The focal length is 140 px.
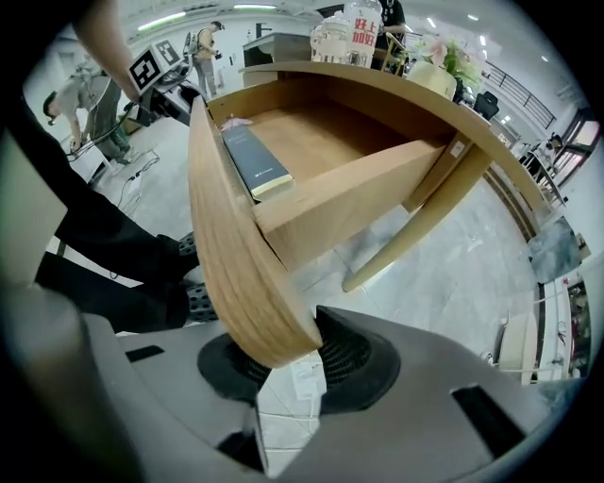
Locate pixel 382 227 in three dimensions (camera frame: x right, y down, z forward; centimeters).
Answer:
(33.6, -4.1, 54.7)

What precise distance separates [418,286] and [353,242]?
313mm

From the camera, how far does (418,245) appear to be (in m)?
0.52

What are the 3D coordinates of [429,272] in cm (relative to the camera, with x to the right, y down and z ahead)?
(53.1, 14.3, 46.6)

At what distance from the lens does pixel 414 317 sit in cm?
38.8

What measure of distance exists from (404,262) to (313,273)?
0.36 m

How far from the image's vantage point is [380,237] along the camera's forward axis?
525mm

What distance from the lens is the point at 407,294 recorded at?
1.401ft

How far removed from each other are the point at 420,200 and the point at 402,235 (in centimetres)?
7.4

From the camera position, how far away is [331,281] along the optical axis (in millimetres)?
445

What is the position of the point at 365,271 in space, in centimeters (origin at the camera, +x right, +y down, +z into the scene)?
(14.8, 7.7, 30.9)

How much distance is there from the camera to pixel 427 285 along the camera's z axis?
44.0cm

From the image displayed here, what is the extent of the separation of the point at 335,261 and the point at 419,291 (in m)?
0.35

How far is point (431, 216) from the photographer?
0.495ft

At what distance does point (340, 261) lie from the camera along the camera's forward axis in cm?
47.6

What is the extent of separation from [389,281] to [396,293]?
5.2 centimetres

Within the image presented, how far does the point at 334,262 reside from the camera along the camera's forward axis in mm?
473
